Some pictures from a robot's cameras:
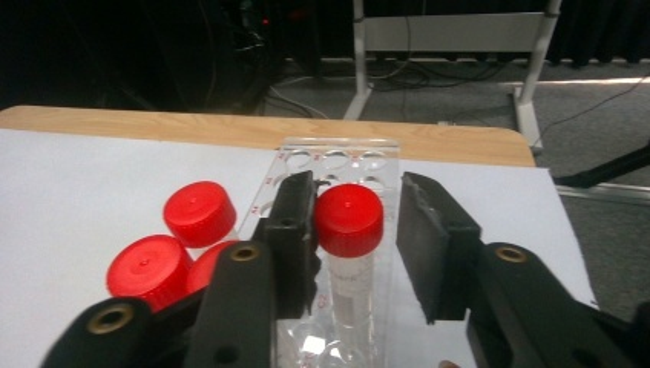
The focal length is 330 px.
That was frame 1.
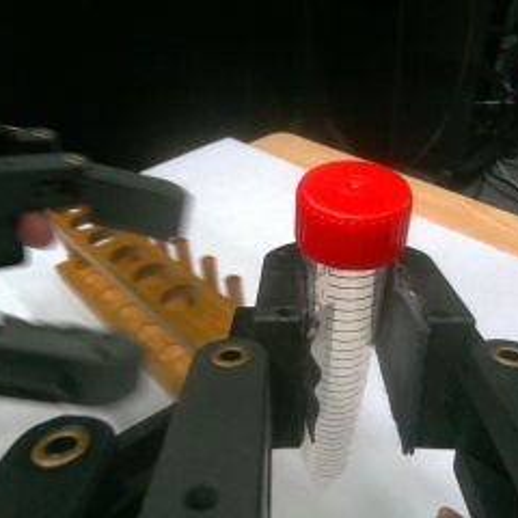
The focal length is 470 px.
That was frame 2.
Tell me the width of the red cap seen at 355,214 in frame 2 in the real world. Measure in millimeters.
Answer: 19 mm
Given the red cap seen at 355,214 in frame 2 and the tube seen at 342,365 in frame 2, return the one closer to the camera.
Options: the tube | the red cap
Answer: the red cap
